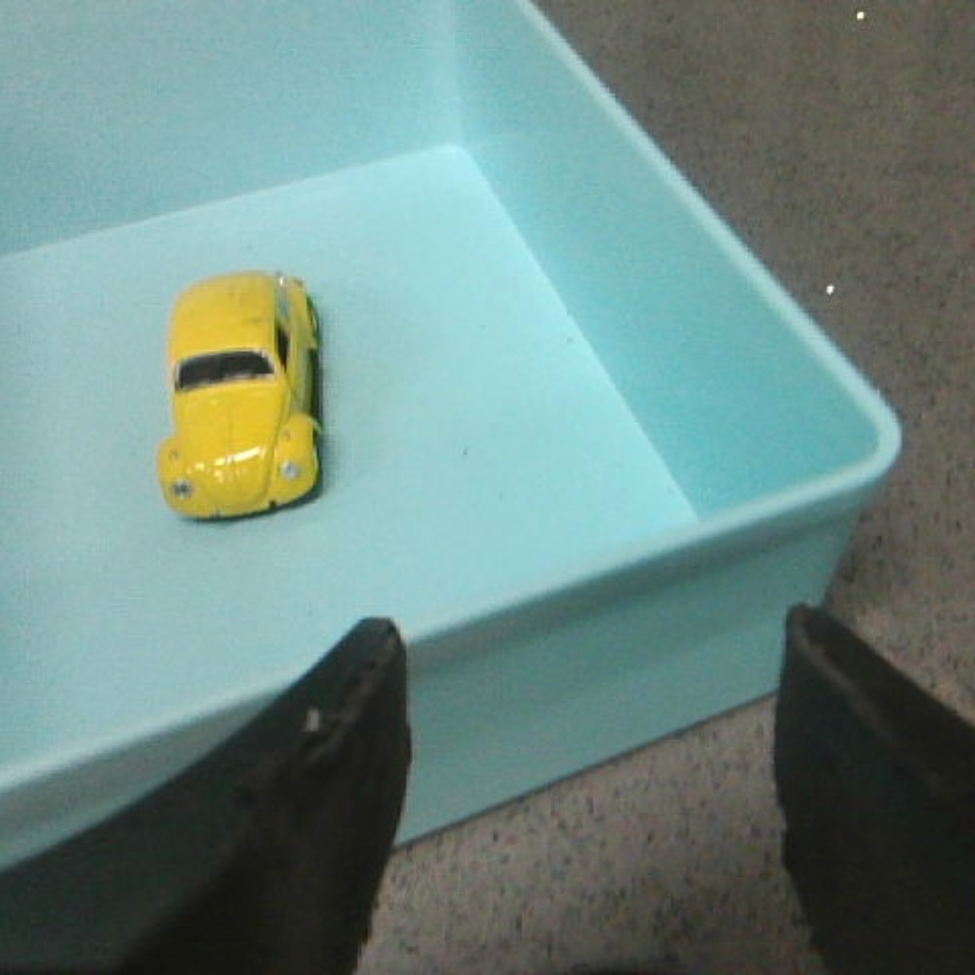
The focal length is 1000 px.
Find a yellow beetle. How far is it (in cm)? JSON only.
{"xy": [238, 456], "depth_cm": 29.7}
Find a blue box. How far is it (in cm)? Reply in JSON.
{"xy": [598, 447], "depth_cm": 32.1}
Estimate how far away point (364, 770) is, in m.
0.098
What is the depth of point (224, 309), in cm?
31.6
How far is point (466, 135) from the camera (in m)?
0.427
